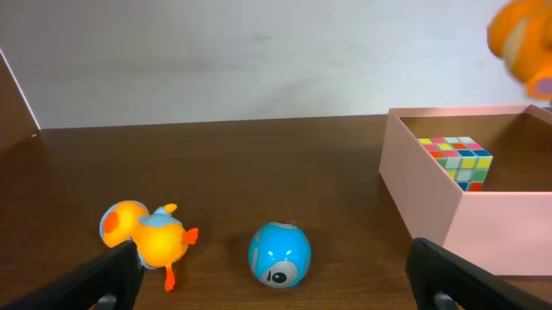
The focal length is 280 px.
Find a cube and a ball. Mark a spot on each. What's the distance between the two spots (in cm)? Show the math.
Cube: pixel (457, 151), depth ≈ 35.6 cm
Ball: pixel (279, 246), depth ≈ 24.4 cm
Offset across the image ≈ 24.4 cm
Depth offset = 35.6 - 24.4 = 11.2 cm
Straight-line distance = sqrt(offset across the image^2 + depth offset^2) = sqrt(24.4^2 + 11.2^2) = 26.8 cm
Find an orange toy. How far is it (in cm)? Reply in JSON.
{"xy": [156, 232], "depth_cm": 27.3}
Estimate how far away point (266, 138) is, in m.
0.546
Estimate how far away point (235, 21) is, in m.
0.523
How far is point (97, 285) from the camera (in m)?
0.072
